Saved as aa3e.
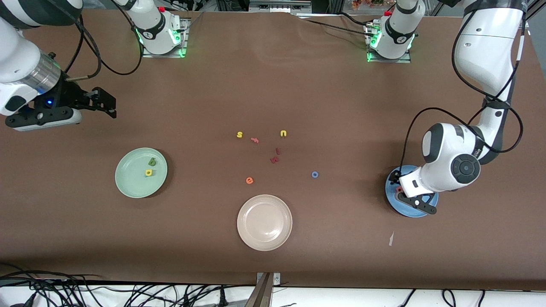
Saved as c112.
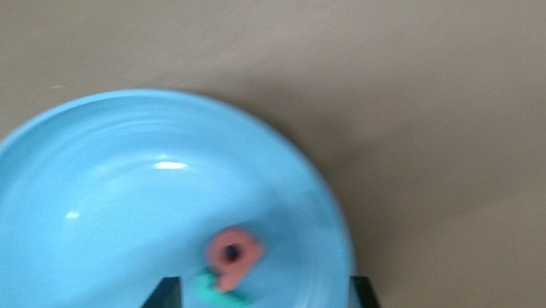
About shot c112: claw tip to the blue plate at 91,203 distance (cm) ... 11
